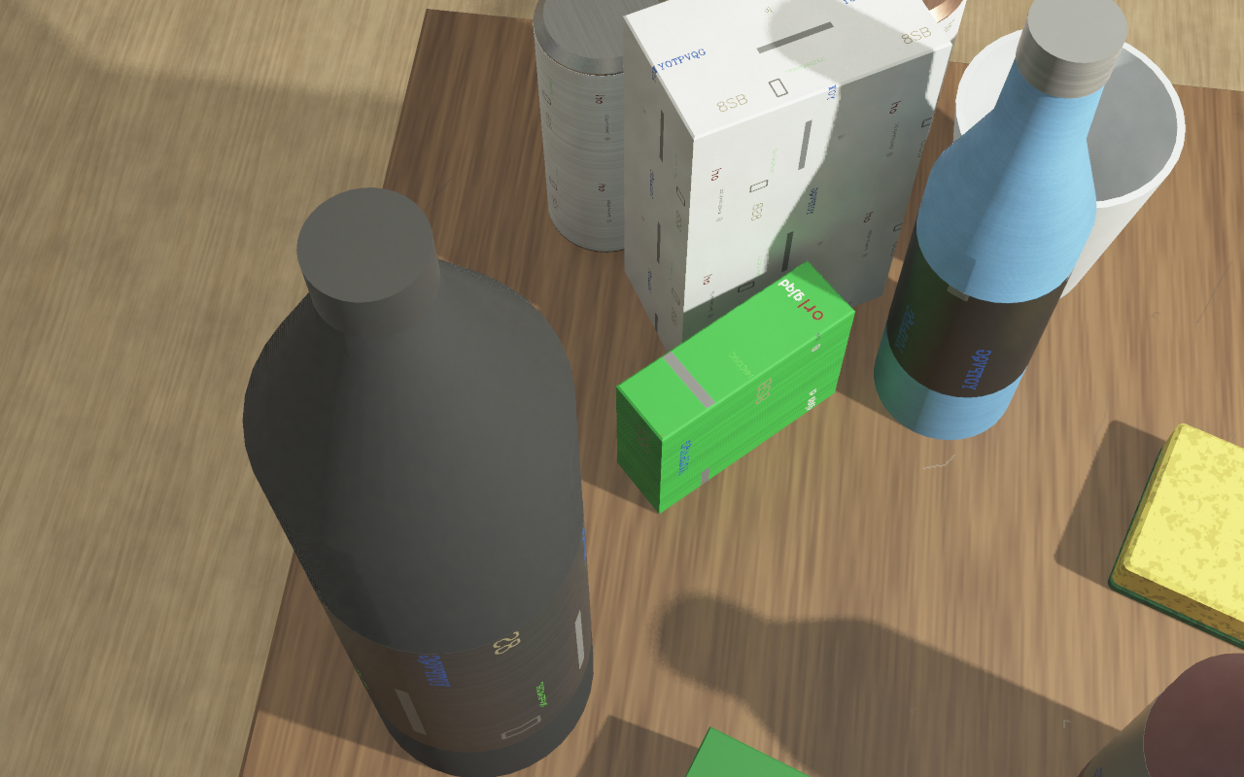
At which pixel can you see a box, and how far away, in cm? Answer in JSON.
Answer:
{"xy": [770, 147], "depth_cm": 55.4}

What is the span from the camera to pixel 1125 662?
24.54 inches

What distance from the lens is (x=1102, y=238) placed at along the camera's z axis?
63.8cm

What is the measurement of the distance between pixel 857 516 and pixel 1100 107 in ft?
0.66

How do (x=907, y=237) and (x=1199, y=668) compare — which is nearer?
(x=1199, y=668)

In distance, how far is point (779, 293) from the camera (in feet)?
2.03

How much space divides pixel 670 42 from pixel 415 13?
4.215ft

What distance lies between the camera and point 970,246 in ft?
1.79

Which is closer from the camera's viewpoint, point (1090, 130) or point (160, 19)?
point (1090, 130)

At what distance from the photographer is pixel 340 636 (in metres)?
0.50

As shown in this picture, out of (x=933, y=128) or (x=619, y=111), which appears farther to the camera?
(x=933, y=128)

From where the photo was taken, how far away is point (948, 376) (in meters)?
0.62

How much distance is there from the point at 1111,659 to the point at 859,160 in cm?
22.2

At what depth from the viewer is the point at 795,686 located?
620 mm

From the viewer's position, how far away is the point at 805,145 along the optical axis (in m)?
0.56

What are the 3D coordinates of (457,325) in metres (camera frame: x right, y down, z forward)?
(-0.039, -0.015, 0.372)

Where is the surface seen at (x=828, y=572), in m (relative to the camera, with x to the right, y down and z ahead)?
(0.084, 0.075, 0.641)

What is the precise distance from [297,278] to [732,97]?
3.732 feet
